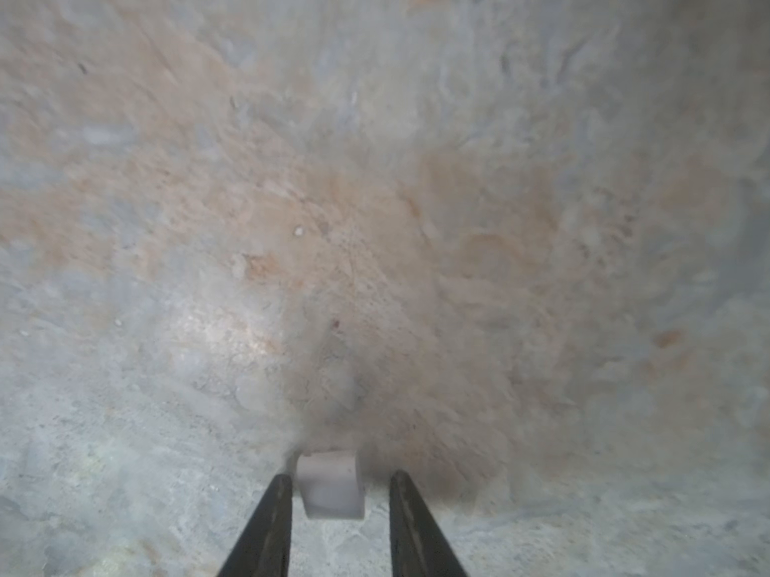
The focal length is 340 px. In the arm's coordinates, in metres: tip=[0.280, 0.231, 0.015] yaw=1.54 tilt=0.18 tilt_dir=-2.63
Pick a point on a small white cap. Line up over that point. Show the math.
Small white cap: at (331, 484)
Where the gripper would land: (342, 487)
Error right in the image ≈ -0.003 m
Error up in the image ≈ 0.004 m
Image right, in the arm's axes = (cos(yaw), sin(yaw)) = (cos(1.54), sin(1.54)) = (0.031, 1.000)
Image up, in the arm's axes = (-sin(yaw), cos(yaw)) = (-1.000, 0.031)
Move = error right · image right + error up · image up = -0.003 · (0.031, 1.000) + 0.004 · (-1.000, 0.031) = (-0.004, -0.003) m
Target = tip + move = (0.280, 0.231) + (-0.004, -0.003) = (0.276, 0.228) m
Distance to move = √((-0.004)² + (-0.003)²) = 0.005 m
Lined up before moving (within 0.02 m)? 0.005 < 0.02, so yes
